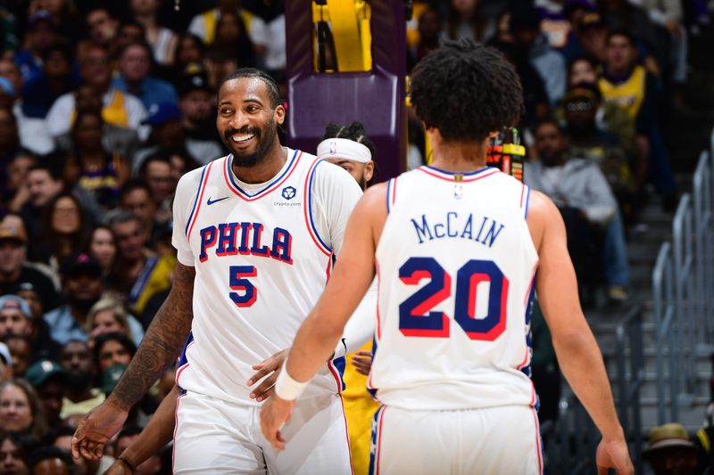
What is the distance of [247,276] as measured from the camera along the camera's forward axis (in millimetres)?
9164

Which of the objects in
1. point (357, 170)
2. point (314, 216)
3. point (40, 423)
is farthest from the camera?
point (40, 423)

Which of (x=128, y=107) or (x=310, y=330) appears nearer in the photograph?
(x=310, y=330)

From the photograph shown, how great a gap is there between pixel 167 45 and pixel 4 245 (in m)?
6.13

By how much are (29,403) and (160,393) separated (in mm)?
825

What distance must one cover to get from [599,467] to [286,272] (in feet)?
5.11

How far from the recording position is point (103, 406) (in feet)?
31.7

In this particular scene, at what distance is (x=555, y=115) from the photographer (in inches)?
833

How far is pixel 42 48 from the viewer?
2511 centimetres

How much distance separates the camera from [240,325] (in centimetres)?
918

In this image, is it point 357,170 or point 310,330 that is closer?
point 310,330

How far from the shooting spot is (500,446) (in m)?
7.48

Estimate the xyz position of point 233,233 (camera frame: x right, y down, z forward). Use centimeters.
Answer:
(-45, -1, 922)

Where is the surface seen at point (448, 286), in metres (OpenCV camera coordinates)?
(0.27, 0.14, 7.46)

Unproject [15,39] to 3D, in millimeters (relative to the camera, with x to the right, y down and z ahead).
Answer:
(-3509, -2037, 26234)

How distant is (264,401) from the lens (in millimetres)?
8633

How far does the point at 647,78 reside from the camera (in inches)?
846

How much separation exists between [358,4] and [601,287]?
7.46 metres

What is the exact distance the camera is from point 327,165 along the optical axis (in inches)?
374

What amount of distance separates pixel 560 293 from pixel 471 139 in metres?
0.54

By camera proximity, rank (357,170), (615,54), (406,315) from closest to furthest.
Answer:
(406,315) → (357,170) → (615,54)

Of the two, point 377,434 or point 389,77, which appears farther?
point 389,77

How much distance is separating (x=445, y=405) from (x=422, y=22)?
1590cm
